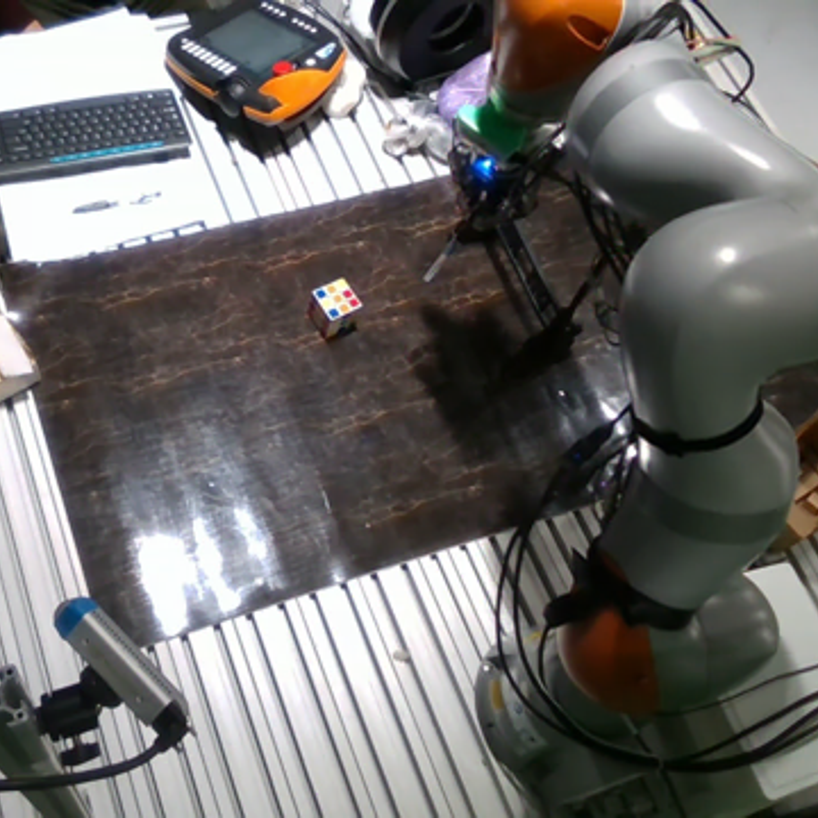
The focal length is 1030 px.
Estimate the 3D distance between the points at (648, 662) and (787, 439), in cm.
23.9
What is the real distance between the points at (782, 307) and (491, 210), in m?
0.622
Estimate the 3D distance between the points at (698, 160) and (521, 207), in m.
0.440
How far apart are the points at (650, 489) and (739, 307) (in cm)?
20.8
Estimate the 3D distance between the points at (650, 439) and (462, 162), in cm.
56.8
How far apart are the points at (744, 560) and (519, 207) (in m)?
0.564
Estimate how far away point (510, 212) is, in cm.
131.2
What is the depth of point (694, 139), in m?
0.855
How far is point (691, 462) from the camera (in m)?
0.847
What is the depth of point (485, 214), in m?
1.358
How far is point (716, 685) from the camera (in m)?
0.958
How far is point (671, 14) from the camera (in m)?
0.996
